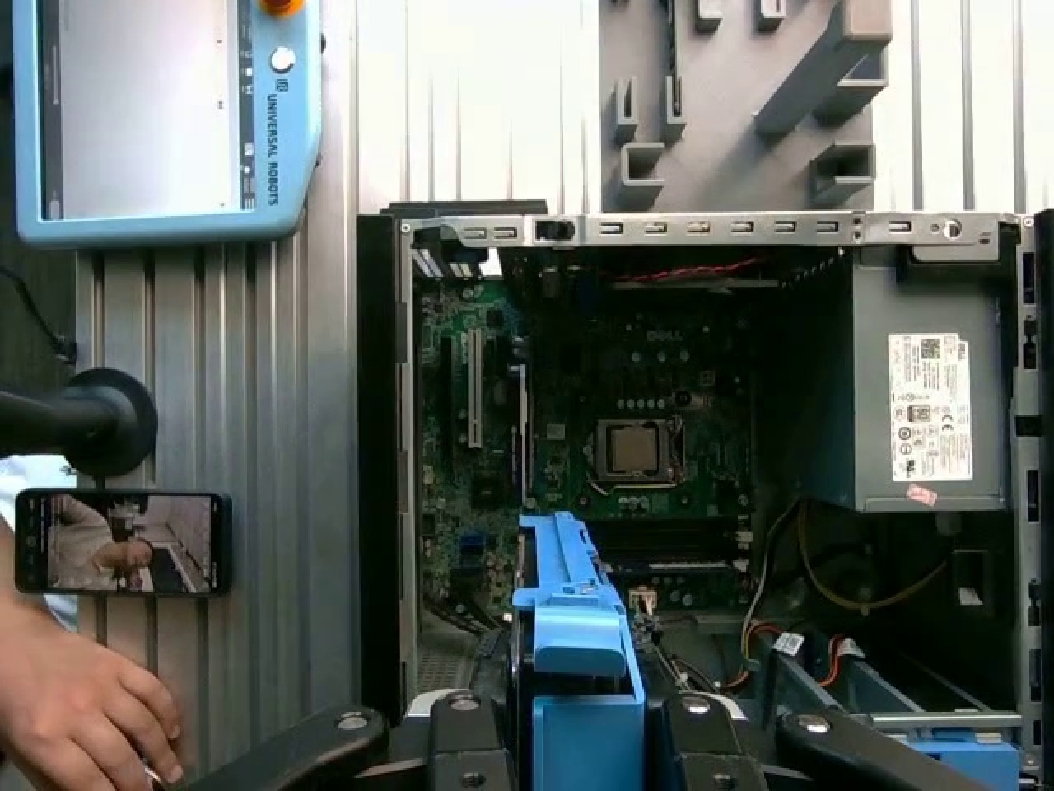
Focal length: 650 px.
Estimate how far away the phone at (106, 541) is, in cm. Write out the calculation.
True size ≈ 16.5 cm
Endpoints: (18, 539), (232, 545)
Size in pixels = √((232 − 18)² + (545 − 539)²) = 214 px
Distance = focal length × true size ÷ size in pixels = 650 × 16.5 ÷ 214 = 50.1 cm
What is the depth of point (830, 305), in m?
0.367
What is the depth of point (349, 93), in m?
0.500
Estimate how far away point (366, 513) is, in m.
0.325
